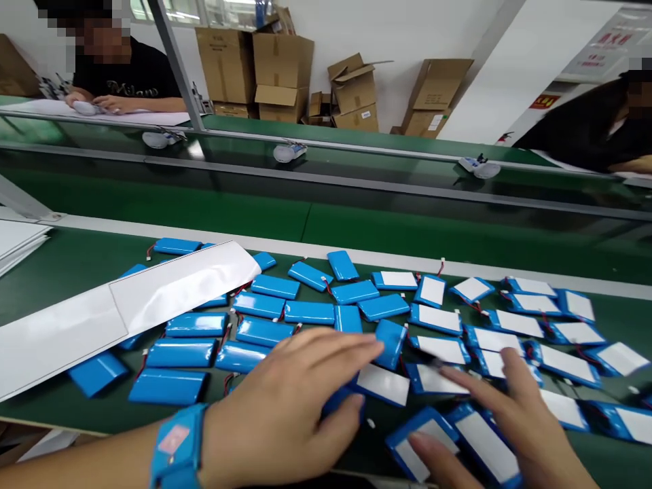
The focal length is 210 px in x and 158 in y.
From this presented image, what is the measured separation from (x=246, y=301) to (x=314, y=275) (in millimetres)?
109

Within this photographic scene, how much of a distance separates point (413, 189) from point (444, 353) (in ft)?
1.777

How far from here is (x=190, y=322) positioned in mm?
251

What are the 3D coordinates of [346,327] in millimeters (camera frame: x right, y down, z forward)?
(25, 147, 287)

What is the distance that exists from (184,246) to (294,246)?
0.188 metres

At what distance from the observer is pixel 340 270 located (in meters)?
0.352

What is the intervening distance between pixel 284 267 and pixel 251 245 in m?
0.076

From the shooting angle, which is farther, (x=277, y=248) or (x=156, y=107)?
(x=156, y=107)

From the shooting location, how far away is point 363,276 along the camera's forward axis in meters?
0.358

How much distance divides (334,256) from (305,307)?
0.128 metres

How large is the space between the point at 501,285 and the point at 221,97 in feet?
8.275

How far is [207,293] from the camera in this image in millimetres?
276

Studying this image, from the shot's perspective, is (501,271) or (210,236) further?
(501,271)

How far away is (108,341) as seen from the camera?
21.1 cm

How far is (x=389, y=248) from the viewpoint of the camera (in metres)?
0.611

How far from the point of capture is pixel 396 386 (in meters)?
0.232

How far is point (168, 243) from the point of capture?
0.329 m

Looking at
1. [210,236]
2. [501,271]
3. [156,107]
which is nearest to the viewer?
[210,236]

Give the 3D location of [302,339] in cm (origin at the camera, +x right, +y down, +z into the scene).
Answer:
(-2.4, 12.2, 20.4)

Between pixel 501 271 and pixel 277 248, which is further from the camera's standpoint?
pixel 501 271

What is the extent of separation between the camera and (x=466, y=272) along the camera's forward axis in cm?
39.9

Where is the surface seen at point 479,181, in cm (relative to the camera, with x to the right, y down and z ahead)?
(52.9, -29.0, 80.0)

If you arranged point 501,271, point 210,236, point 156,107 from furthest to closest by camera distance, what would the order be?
point 156,107
point 501,271
point 210,236
